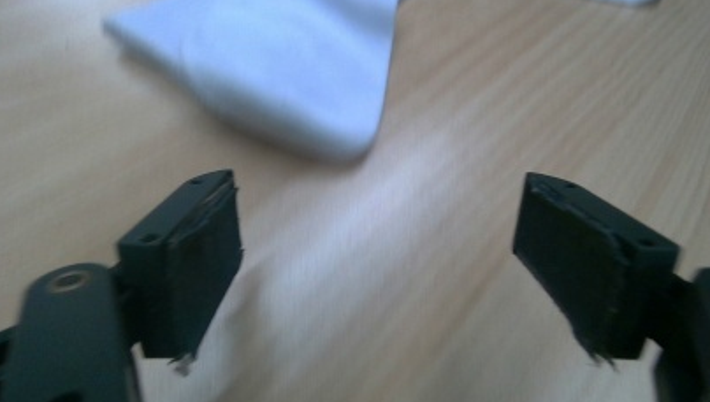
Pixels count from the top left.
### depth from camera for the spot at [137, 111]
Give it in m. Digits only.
0.149

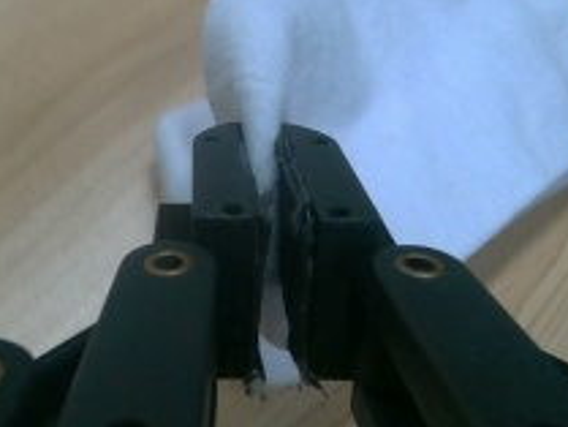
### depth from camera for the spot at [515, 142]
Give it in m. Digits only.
0.147

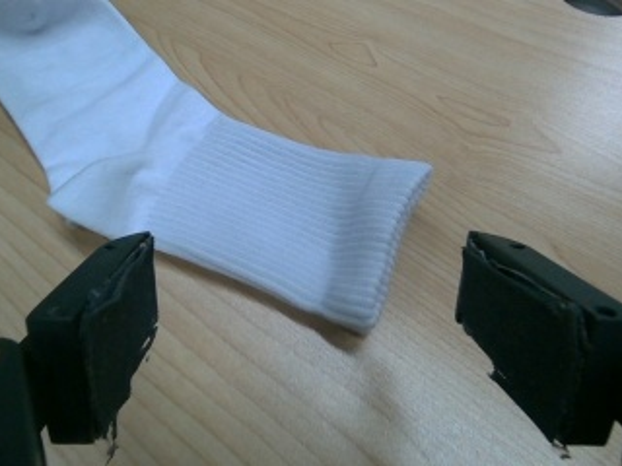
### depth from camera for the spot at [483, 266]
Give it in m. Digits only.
0.091

